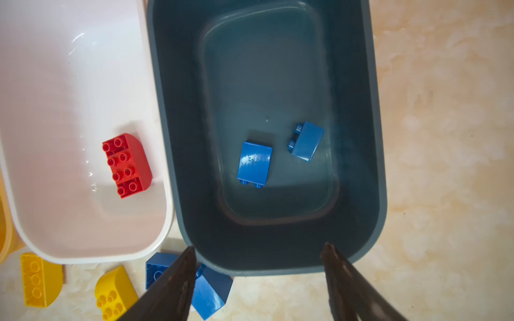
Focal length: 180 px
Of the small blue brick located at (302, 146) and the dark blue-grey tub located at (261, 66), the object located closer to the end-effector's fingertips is the small blue brick.
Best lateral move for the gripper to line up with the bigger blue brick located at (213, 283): left.
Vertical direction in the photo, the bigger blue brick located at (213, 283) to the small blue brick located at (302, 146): up.
